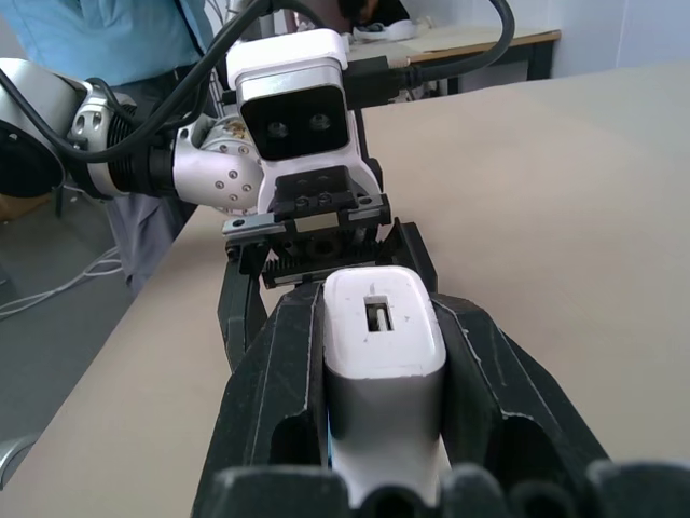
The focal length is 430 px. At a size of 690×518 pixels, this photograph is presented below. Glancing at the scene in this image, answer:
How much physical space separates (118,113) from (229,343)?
0.20 m

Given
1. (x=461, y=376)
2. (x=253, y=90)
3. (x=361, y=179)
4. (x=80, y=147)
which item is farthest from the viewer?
(x=80, y=147)

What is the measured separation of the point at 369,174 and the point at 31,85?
0.21m

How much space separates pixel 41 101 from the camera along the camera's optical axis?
0.838 ft

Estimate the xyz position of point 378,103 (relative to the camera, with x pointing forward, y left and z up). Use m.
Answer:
(0.184, -0.017, 0.067)

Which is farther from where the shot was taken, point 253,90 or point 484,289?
point 484,289

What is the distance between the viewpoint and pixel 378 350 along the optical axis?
0.08 m

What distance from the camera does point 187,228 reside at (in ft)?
1.23

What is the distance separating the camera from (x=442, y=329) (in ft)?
0.27

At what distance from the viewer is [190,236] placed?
35.8 cm

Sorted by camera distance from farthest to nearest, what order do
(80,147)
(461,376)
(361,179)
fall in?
(80,147) > (361,179) > (461,376)

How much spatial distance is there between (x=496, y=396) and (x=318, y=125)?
5.63 inches

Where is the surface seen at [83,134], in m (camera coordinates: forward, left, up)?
(0.262, 0.159, 0.077)

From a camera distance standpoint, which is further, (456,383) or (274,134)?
(274,134)

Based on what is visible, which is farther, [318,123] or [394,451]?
[318,123]

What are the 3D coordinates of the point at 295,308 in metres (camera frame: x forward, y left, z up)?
(0.081, 0.008, -0.009)

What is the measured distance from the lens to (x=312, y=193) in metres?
0.19

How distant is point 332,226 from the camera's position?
7.37 inches

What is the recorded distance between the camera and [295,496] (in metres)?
0.05

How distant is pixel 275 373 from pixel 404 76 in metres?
0.15

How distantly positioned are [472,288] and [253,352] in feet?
0.59

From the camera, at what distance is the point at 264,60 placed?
0.16 metres
